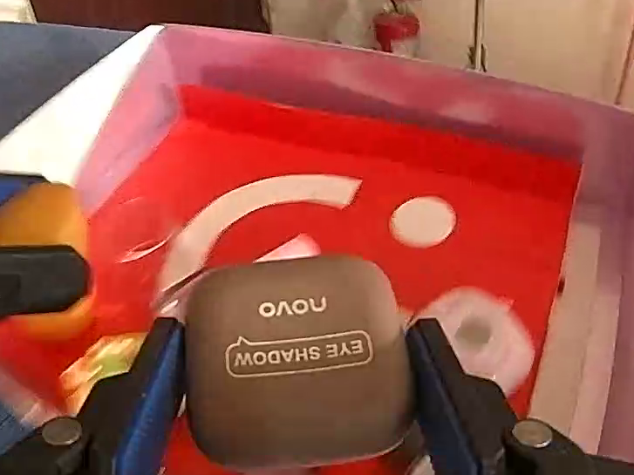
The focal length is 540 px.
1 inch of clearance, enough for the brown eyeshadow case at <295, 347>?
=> no
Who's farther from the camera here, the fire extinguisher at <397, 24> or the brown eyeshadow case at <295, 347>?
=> the fire extinguisher
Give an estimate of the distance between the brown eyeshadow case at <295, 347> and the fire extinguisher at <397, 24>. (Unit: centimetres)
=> 133.9 centimetres
